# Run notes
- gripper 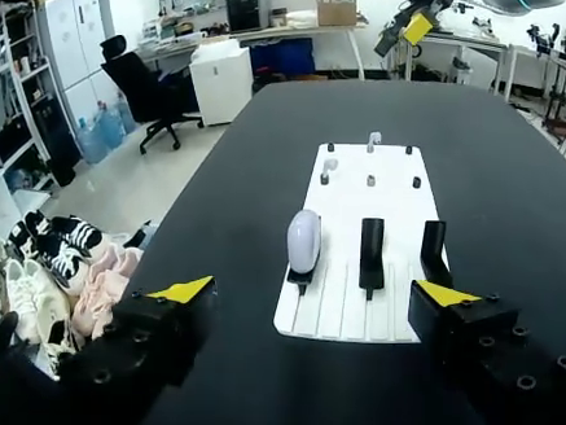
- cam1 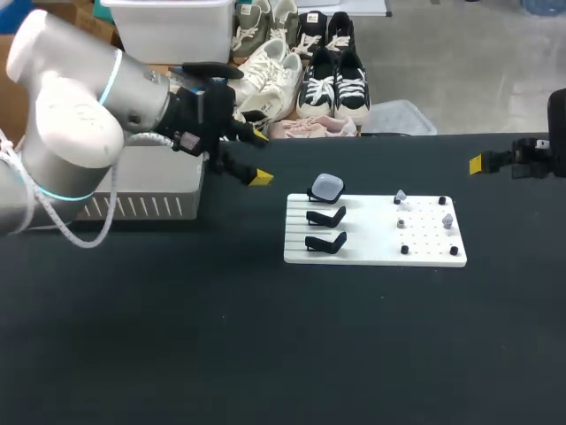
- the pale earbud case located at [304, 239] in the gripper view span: 2.2 inches
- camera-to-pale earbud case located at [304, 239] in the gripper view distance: 8.7 inches
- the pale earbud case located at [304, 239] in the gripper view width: 1.2 inches
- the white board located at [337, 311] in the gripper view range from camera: 8.5 inches
